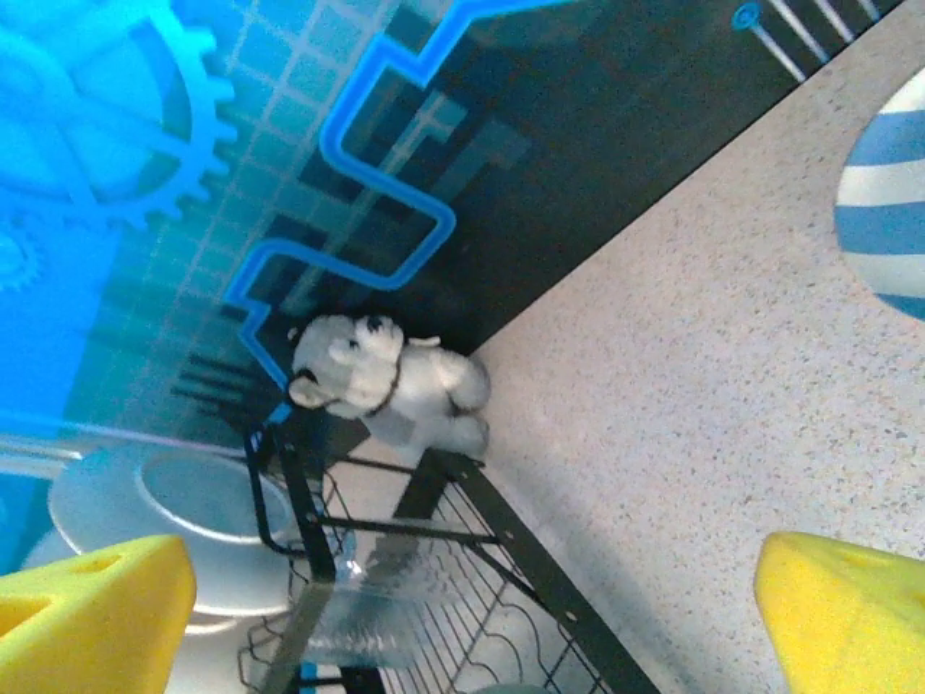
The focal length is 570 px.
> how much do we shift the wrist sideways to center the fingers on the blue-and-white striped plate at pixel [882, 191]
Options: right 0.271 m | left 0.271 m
right 0.271 m
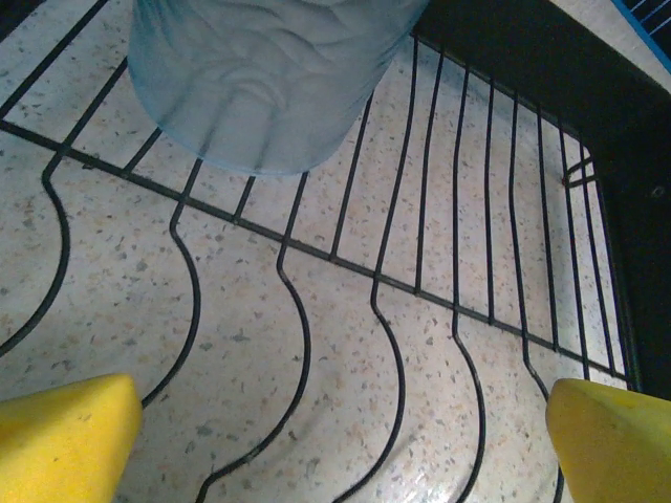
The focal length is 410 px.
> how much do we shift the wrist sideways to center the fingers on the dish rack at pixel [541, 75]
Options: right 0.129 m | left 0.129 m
right 0.129 m
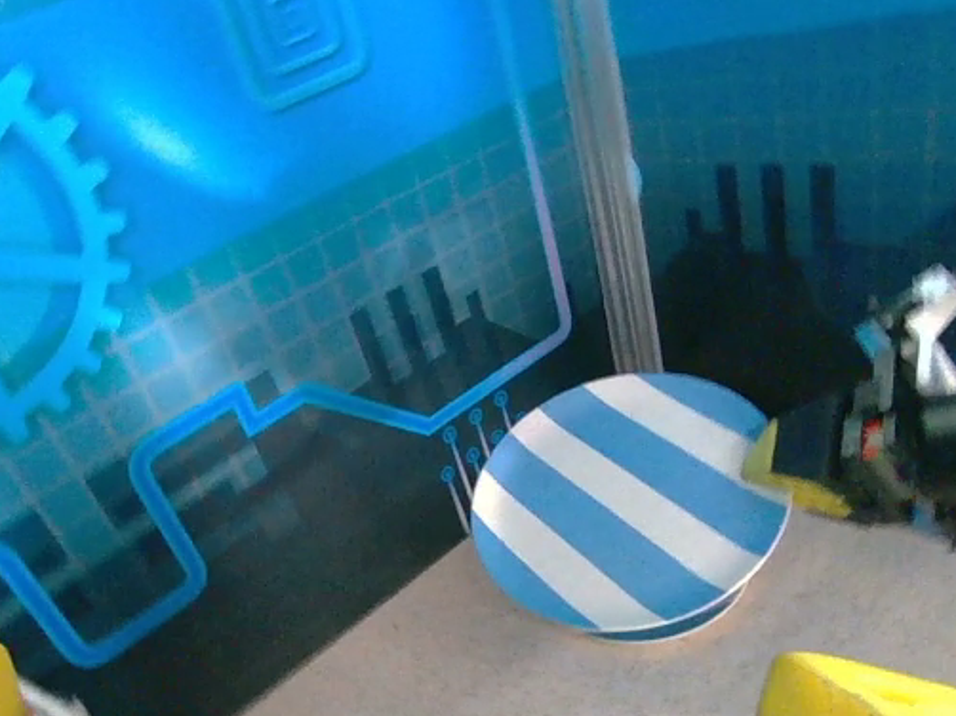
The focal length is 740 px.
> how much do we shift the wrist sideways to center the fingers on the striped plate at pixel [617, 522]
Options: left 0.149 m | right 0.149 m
right 0.149 m
